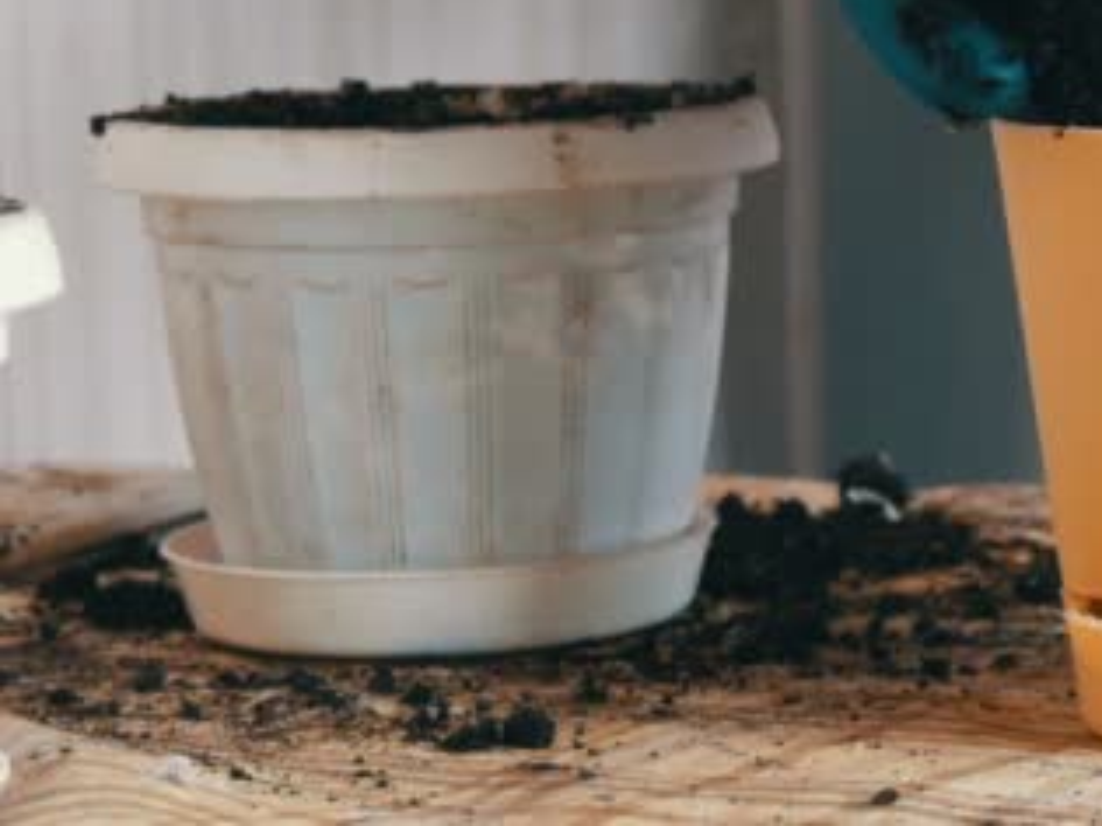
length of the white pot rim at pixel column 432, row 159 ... 0.164 metres
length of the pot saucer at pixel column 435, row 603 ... 0.123 metres
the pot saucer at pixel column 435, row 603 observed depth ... 1.066 metres
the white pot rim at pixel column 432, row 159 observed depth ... 1.052 metres
